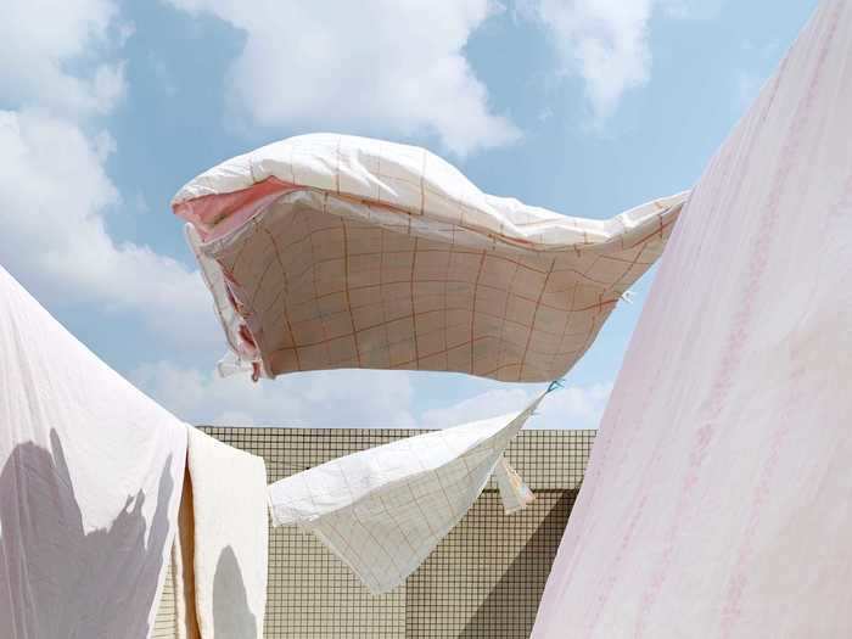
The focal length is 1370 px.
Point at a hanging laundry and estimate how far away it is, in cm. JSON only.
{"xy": [403, 262], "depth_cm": 421.0}
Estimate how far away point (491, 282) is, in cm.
423.9
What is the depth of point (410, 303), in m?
4.309
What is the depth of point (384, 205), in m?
4.033
